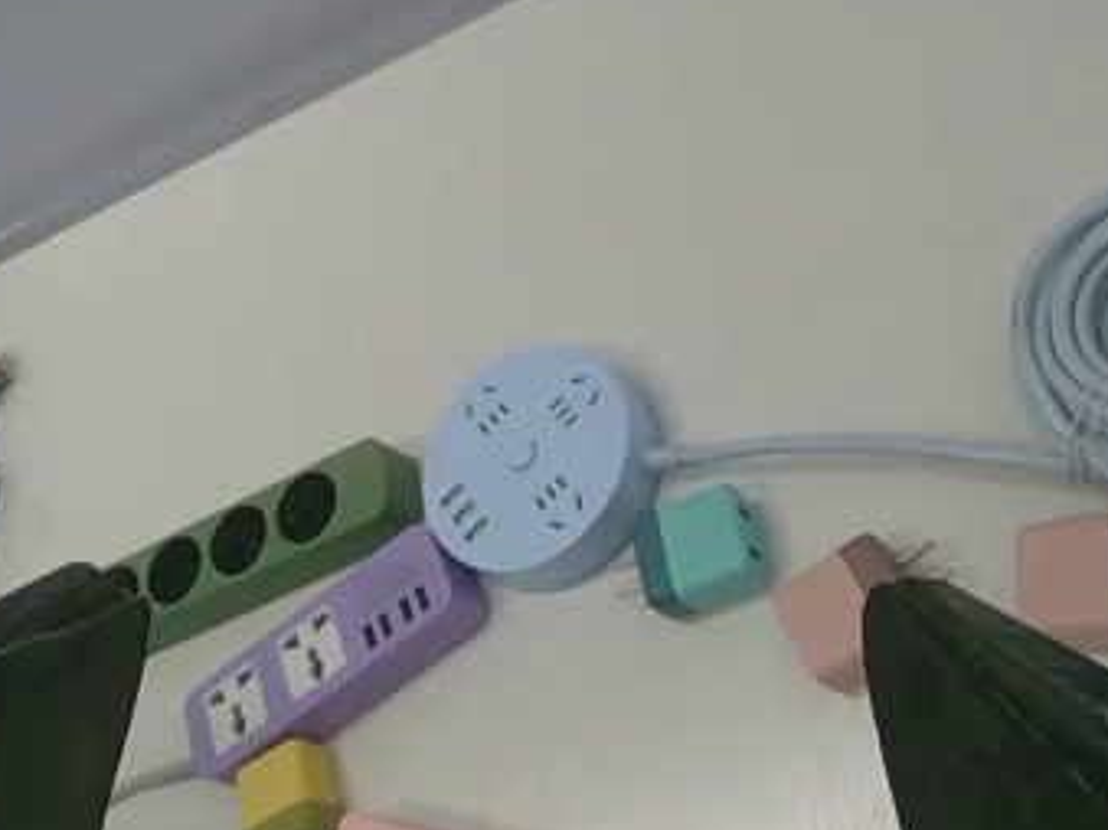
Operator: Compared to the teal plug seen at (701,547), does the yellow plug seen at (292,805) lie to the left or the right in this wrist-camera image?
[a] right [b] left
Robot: b
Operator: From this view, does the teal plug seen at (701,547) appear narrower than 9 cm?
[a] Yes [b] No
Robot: a
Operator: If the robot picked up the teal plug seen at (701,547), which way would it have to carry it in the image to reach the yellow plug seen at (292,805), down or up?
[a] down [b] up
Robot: a
